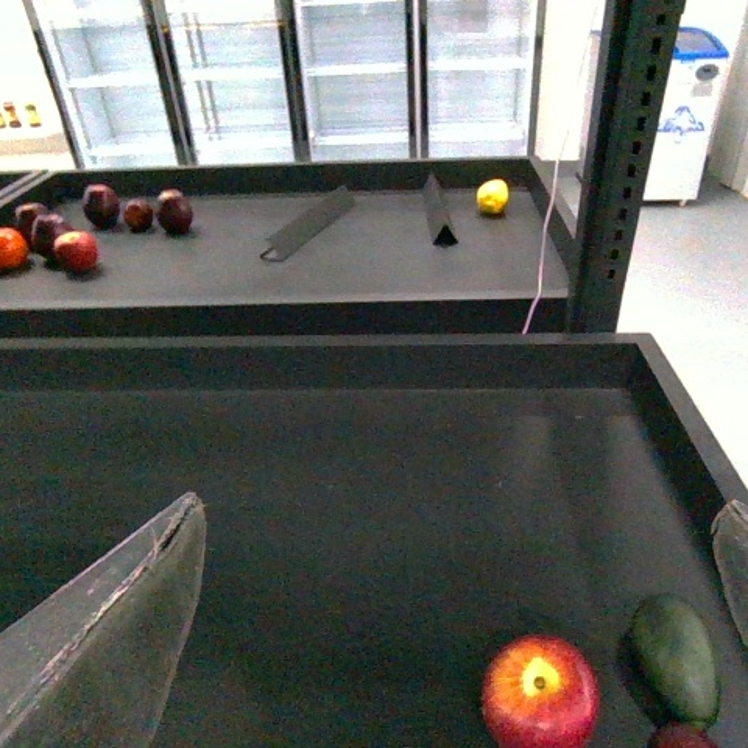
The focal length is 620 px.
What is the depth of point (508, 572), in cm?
57.9
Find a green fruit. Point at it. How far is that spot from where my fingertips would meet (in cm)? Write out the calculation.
Where the fingertips would meet: at (456, 520), depth: about 10.0 cm
Green fruit: at (673, 653), depth: about 45.6 cm
Ahead = object depth - fingertip depth = 45.6 - 10.0 = 35.6 cm
Right of the fingertips: about 18.9 cm
Down from the fingertips: about 17.9 cm
Total distance = sqrt(ahead^2 + right^2 + down^2) = sqrt(35.6^2 + 18.9^2 + 17.9^2) = 44.1 cm
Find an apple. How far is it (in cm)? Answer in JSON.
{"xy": [541, 694], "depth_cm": 41.3}
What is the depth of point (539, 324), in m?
0.91
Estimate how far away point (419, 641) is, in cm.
52.1
